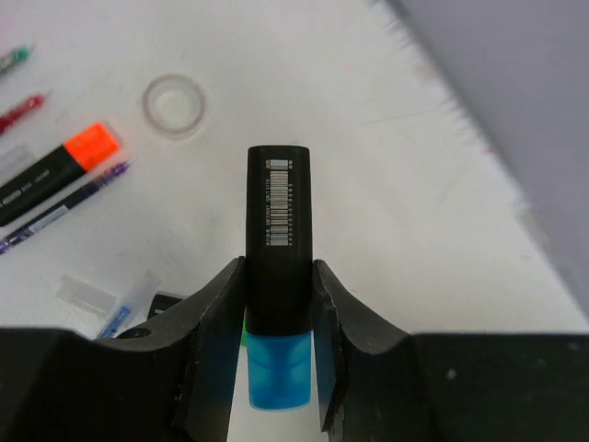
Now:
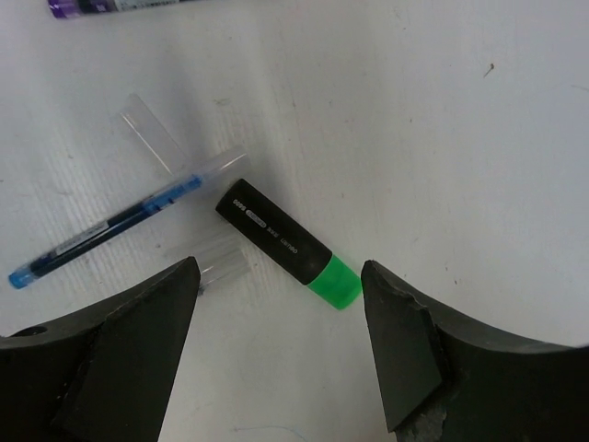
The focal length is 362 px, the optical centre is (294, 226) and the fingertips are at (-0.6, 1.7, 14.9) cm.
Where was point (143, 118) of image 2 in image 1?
[75, 287]
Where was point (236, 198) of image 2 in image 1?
[156, 308]
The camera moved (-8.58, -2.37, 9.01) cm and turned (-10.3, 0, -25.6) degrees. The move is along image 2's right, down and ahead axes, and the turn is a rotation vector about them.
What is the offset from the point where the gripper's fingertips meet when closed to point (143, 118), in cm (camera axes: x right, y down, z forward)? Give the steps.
In image 1: (75, 287)
Lens distortion: small
Without the rotation = (75, 287) rotated by (10.3, 0, 25.6) degrees = (82, 122)
Parallax in x = 82 - 143 = -61 px
Pixels from centre = 82 - 294 = -212 px
Depth = (focal length × move right - pixels from centre × move ahead) / parallax = (362 × (-8.58) - (-212) × 9.01) / (-61) = (-3105.96 - (-1910.12)) / (-61) = -1195.84 / (-61) = 19.6 cm
Right of the camera = (x - centre x) × depth / focal length = (143 - 294) × 19.6 / 362 = -8.2 cm
Down from the camera = (y - centre y) × depth / focal length = (118 - 226) × 19.6 / 362 = -5.8 cm
Offset = (right, down, depth) - fingertips = (-8.2, -5.8, 19.6) - (-0.6, 1.7, 14.9) = (-7.6, -7.5, 4.7) cm
Would the fingertips close on that exact spot? no
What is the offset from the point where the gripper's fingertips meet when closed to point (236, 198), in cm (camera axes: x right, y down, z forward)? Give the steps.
In image 1: (156, 308)
Lens distortion: small
Without the rotation = (156, 308) rotated by (10.3, 0, 25.6) degrees = (150, 177)
Parallax in x = 150 - 236 = -86 px
Pixels from centre = 150 - 294 = -144 px
Depth = (focal length × move right - pixels from centre × move ahead) / parallax = (362 × (-8.58) - (-144) × 9.01) / (-86) = (-3105.96 - (-1297.44)) / (-86) = -1808.52 / (-86) = 21.0 cm
Right of the camera = (x - centre x) × depth / focal length = (236 - 294) × 21.0 / 362 = -3.4 cm
Down from the camera = (y - centre y) × depth / focal length = (198 - 226) × 21.0 / 362 = -1.6 cm
Offset = (right, down, depth) - fingertips = (-3.4, -1.6, 21.0) - (-0.6, 1.7, 14.9) = (-2.8, -3.3, 6.1) cm
Would the fingertips close on that exact spot? no
